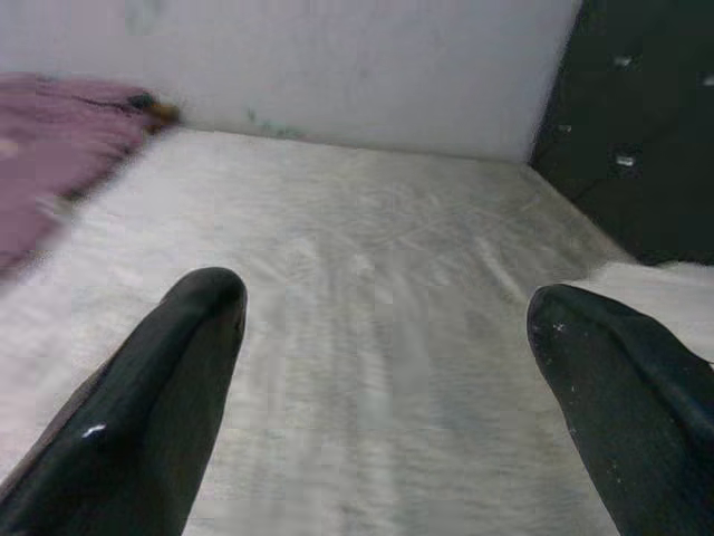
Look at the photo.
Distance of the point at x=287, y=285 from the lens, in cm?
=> ~69.5 cm
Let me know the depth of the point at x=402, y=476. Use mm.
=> ~449 mm
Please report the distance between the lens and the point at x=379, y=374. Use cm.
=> ~56.2 cm
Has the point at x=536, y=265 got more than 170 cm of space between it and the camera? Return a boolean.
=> false
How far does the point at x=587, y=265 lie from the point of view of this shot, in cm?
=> ~88.1 cm
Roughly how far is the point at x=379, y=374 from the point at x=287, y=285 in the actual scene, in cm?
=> ~21.7 cm
